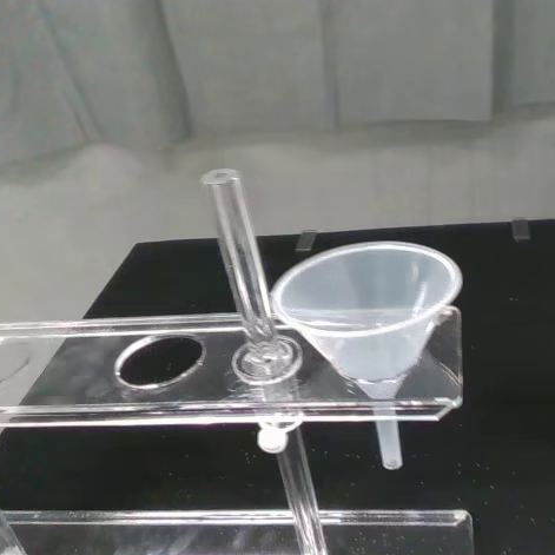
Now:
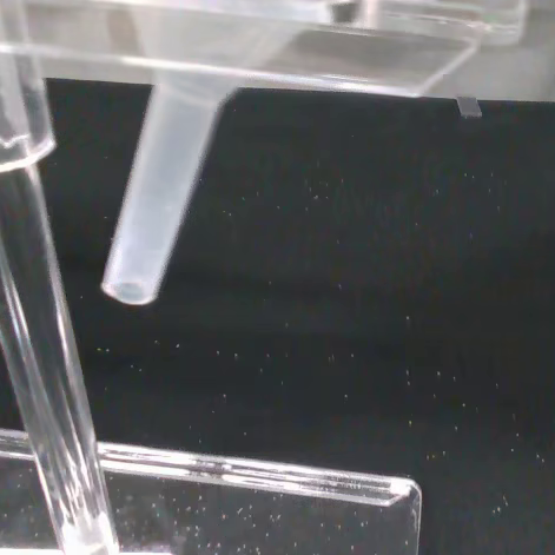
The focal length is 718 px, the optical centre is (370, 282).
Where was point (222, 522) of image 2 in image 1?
[373, 544]
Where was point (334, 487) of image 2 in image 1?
[426, 519]
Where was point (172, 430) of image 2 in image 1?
[340, 489]
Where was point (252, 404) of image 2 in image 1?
[381, 471]
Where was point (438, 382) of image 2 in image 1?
[488, 449]
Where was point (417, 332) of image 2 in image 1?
[477, 415]
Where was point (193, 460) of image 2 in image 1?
[353, 507]
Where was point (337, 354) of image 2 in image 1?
[428, 434]
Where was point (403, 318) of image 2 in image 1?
[468, 405]
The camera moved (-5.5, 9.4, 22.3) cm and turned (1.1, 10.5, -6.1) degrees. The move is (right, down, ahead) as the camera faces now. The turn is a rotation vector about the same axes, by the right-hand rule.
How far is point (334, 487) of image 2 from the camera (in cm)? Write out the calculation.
Same point in image 1: (426, 519)
Lens distortion: small
Without the rotation = (426, 519) rotated by (-1.1, -10.5, 6.1) degrees = (268, 533)
Parallax in x = 268 - 334 = -66 px
Pixels from centre = 268 - 370 = -102 px
Depth = (focal length * move right - pixels from centre * move ahead) / parallax = (718 * (-5.5) - (-102) * 22.3) / (-66) = (-3949 - (-2274.6)) / (-66) = -1674.4 / (-66) = 25.4 cm
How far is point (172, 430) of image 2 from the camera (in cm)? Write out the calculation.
Same point in image 1: (340, 489)
Lens distortion: small
Without the rotation = (340, 489) rotated by (-1.1, -10.5, 6.1) degrees = (182, 498)
Parallax in y = 498 - 430 = 68 px
Pixels from centre = 498 - 282 = 216 px
Depth = (focal length * move down - pixels from centre * move ahead) / parallax = (718 * 9.4 - 216 * 22.3) / 68 = (6749.2 - 4816.8) / 68 = 1932.4 / 68 = 28.4 cm
